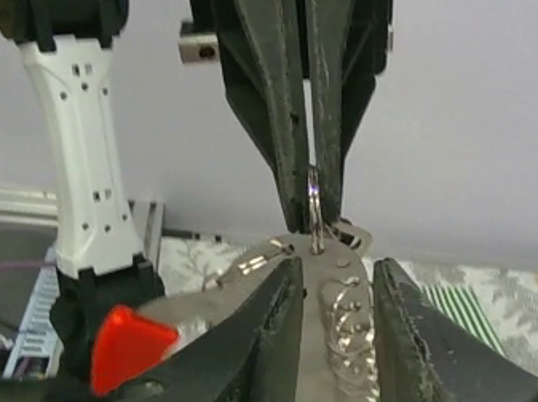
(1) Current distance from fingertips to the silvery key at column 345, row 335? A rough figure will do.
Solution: 3 cm.
